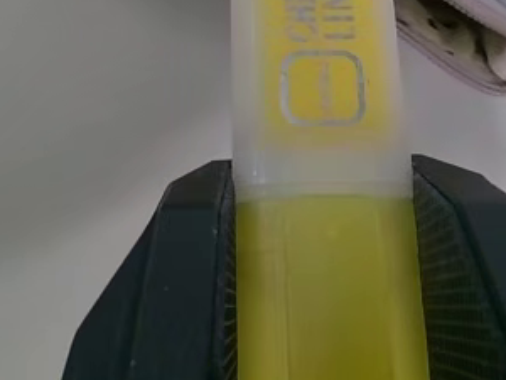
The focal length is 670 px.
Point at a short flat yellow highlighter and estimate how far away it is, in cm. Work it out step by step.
Pixel: (312, 39)
Edges: (234, 127), (399, 121)
Apparent size = √((399 − 234)² + (127 − 121)²) = 165 px
Actual size ≈ 2.3 cm
Distance from the camera = focal length × actual size ÷ apparent size = 670 × 2.3 ÷ 165 = 9.3 cm
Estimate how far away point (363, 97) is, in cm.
9.4
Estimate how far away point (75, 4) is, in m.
0.174
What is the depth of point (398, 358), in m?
0.080
